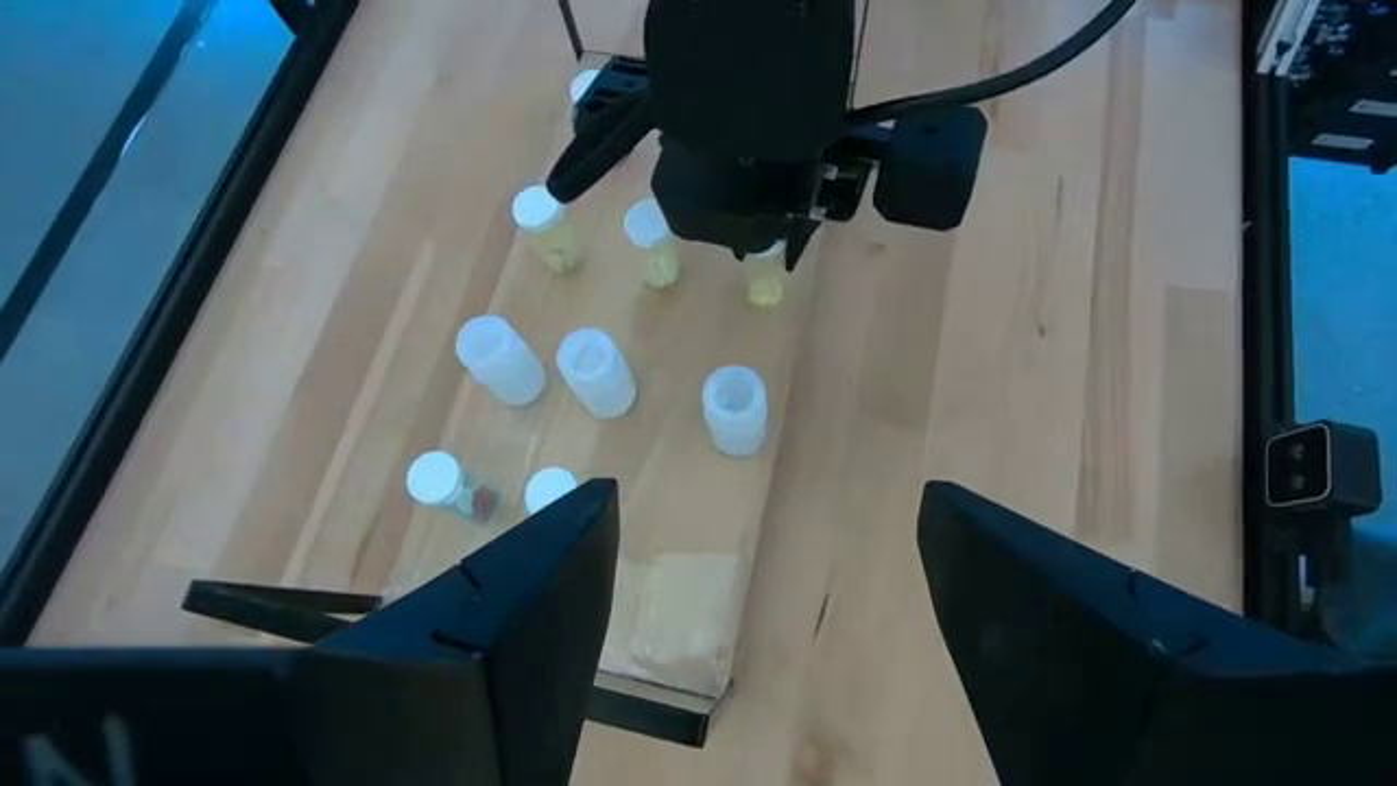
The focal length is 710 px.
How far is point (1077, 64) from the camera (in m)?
0.537
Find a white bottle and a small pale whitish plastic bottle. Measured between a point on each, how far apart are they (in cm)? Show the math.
White bottle: at (496, 356), depth ≈ 37.2 cm
Small pale whitish plastic bottle: at (540, 215), depth ≈ 39.6 cm
Offset in the image plane ≈ 8.3 cm
Depth offset = 39.6 - 37.2 = 2.4 cm
Distance = sqrt(offset in the image plane^2 + depth offset^2) = sqrt(8.3^2 + 2.4^2) = 8.6 cm
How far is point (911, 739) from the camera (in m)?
0.388
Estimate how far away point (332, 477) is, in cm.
46.5
